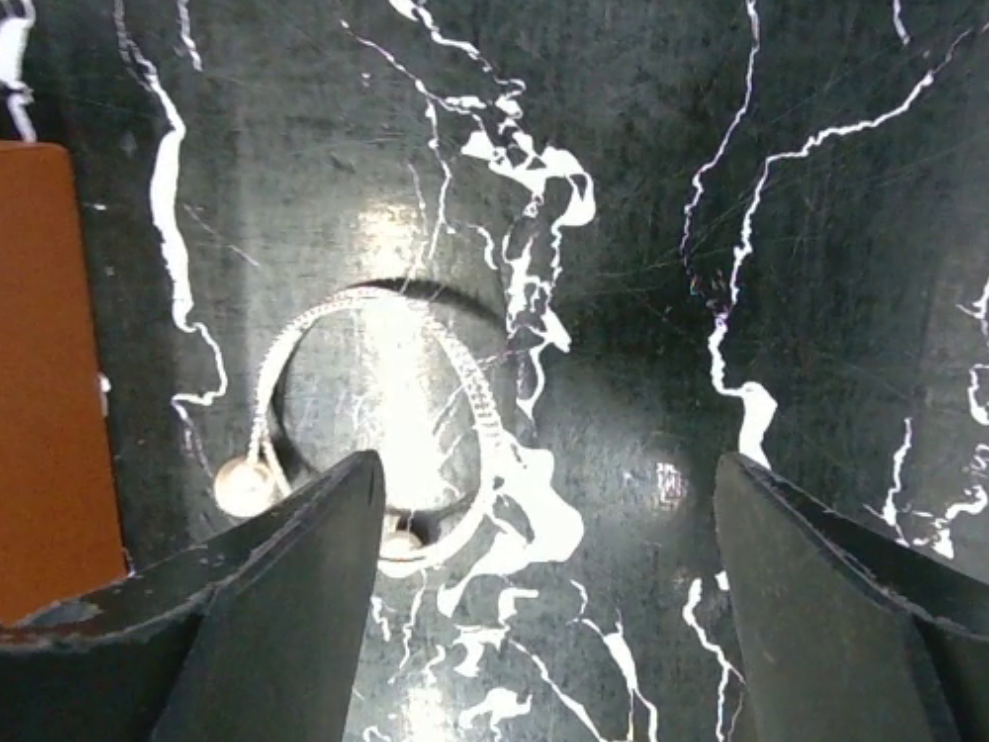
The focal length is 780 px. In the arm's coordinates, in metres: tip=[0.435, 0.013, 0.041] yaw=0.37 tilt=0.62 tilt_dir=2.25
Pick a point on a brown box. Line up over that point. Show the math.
Brown box: pixel (18, 533)
Going straight down, the gripper lands at: (578, 414)
Offset right in the picture ≈ -0.134 m
Offset up in the picture ≈ -0.030 m
Picture right, in the arm's axes = (cos(yaw), sin(yaw)) = (cos(0.37), sin(0.37)) = (0.932, 0.362)
Picture up, in the arm's axes = (-sin(yaw), cos(yaw)) = (-0.362, 0.932)
Move = offset right · picture right + offset up · picture up = -0.134 · (0.932, 0.362) + (-0.030) · (-0.362, 0.932) = (-0.114, -0.076) m
Goal = tip + move = (0.435, 0.013) + (-0.114, -0.076) = (0.321, -0.063) m
Length of the move = √((-0.114)² + (-0.076)²) = 0.137 m
Already lined up (within 0.02 m)? 0.137 ≥ 0.02, so no
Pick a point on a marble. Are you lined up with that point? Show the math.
Marble: pixel (782, 173)
Going straight down, the gripper lands at: (578, 414)
Offset right in the picture ≈ 0.042 m
Offset up in the picture ≈ 0.053 m
Picture right, in the arm's axes = (cos(yaw), sin(yaw)) = (cos(0.37), sin(0.37)) = (0.932, 0.362)
Picture up, in the arm's axes = (-sin(yaw), cos(yaw)) = (-0.362, 0.932)
Move = offset right · picture right + offset up · picture up = 0.042 · (0.932, 0.362) + 0.053 · (-0.362, 0.932) = (0.020, 0.065) m
Goal = tip + move = (0.435, 0.013) + (0.020, 0.065) = (0.455, 0.078) m
Length of the move = √(0.020² + 0.065²) = 0.068 m
Lined up (within 0.02 m)? 0.068 ≥ 0.02, so no
